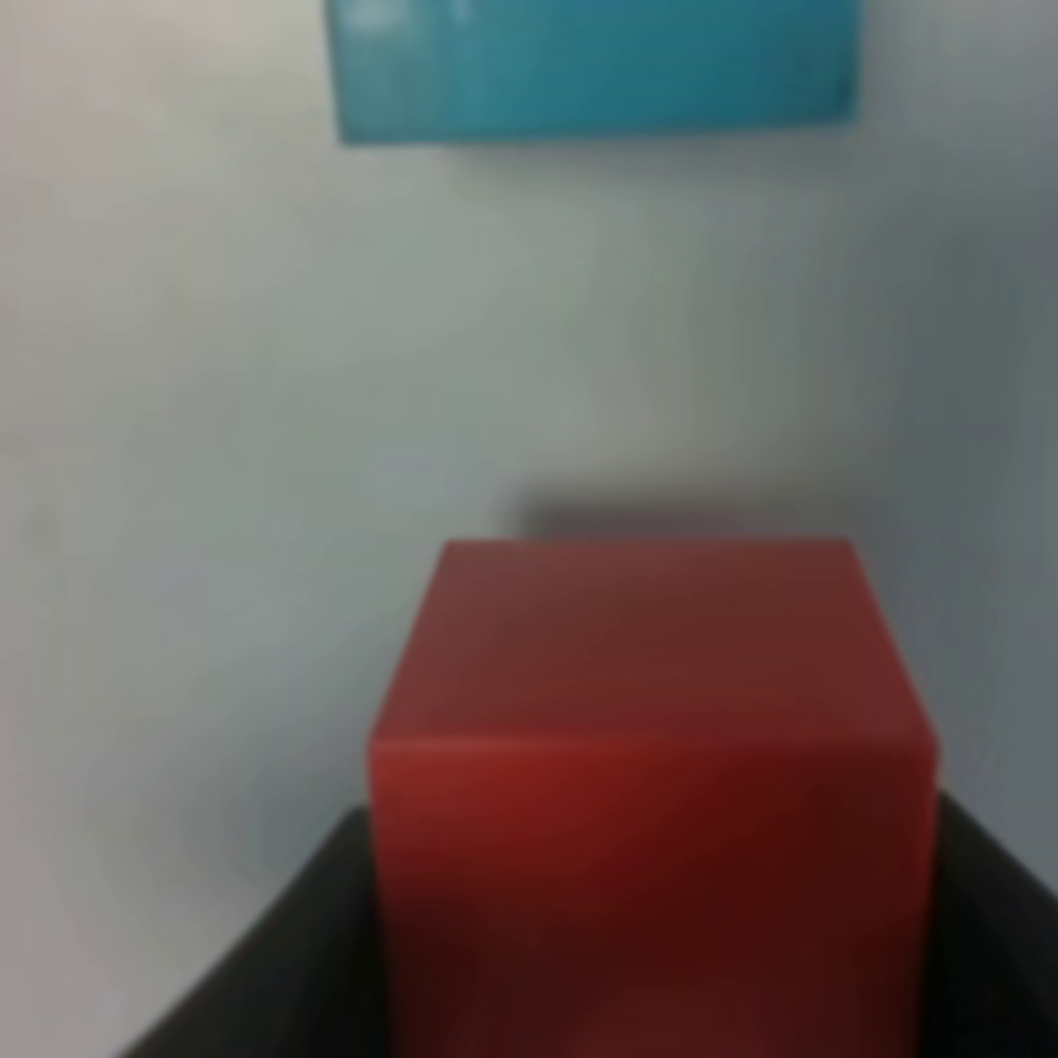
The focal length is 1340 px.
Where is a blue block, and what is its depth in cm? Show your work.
Location: (598, 65)
Edge pixels: (331, 72), (858, 72)
Size in the image = 858 - 331 = 527 px
True size: about 4.2 cm
Distance = focal length * true size / size in the image = 1340 * 4.2 / 527 = 10.7 cm
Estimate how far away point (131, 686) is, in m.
0.165
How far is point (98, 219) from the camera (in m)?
0.146
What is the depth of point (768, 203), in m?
0.151
